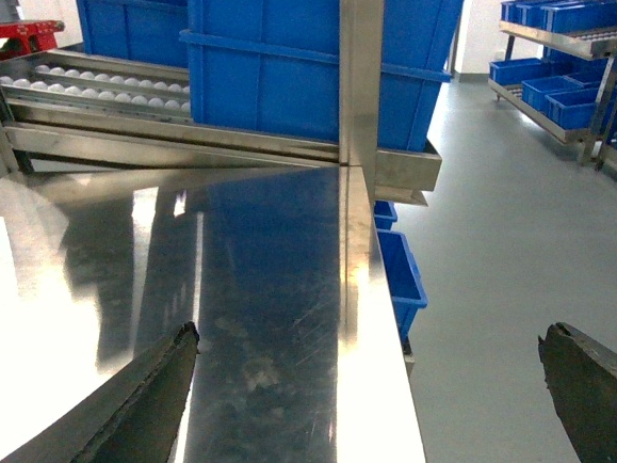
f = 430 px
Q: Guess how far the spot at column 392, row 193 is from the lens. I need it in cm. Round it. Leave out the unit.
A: 85
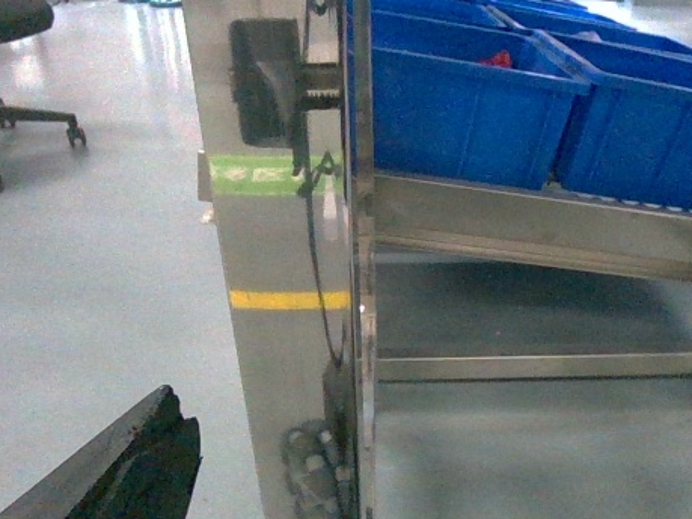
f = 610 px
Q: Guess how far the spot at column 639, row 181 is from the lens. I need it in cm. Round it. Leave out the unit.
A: 86
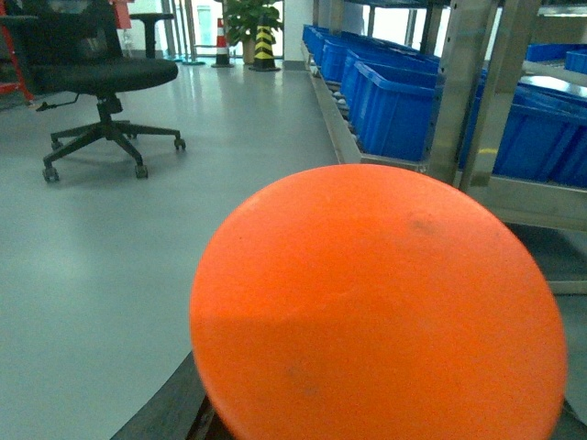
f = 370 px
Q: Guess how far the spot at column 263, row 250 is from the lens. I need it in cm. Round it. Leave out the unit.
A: 7
